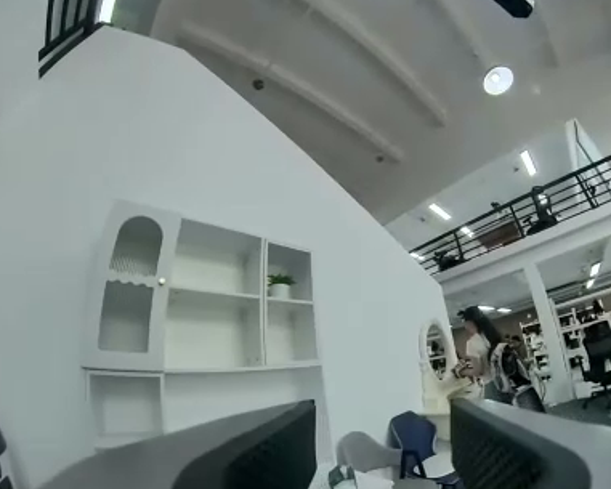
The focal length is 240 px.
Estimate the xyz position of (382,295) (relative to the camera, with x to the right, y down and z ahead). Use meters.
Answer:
(0.639, 0.434, 1.944)

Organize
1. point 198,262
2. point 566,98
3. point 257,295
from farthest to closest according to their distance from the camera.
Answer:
point 566,98 > point 198,262 > point 257,295

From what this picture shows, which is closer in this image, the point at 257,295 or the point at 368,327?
the point at 257,295

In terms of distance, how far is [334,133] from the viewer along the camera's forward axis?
16.541 ft

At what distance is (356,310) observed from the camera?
1719 mm

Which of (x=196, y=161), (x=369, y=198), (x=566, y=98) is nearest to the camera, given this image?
(x=196, y=161)

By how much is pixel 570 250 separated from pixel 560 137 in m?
2.92

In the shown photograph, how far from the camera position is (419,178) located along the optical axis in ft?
17.48

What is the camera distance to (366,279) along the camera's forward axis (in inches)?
75.51

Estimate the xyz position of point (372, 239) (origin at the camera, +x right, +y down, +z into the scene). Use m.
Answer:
(0.614, -0.053, 2.196)

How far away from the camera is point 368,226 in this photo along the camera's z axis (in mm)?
2237

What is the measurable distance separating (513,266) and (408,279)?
2.59 metres

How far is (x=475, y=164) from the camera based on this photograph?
172.66 inches

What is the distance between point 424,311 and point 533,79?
4.88m

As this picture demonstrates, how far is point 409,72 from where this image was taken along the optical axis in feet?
12.38

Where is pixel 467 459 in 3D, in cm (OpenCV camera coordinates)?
(6.4, 9.4, 6.4)

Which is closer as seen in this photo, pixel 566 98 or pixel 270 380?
pixel 270 380

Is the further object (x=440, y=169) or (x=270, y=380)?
(x=440, y=169)

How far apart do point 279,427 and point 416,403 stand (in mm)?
2137

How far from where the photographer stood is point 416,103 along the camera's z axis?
4303 mm

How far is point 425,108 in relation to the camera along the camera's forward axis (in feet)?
14.23

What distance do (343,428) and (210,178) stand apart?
5.710 feet

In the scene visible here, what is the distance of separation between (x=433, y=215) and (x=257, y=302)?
580.0 centimetres
